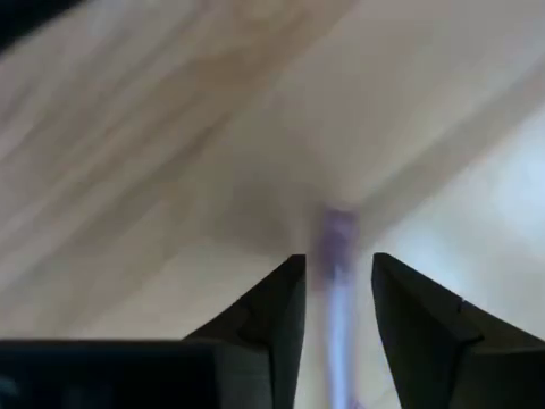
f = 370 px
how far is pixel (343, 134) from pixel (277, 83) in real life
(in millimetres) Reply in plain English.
My estimate is 22 mm.

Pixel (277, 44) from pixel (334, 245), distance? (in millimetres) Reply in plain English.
59 mm

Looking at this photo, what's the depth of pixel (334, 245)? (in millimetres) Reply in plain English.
About 112 mm.

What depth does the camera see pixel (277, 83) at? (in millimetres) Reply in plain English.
Maybe 90 mm.

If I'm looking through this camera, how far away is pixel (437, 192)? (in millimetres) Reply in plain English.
I'd estimate 108 mm.

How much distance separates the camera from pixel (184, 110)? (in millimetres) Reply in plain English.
I'd estimate 90 mm.

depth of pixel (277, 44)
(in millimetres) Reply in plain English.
Around 86 mm.

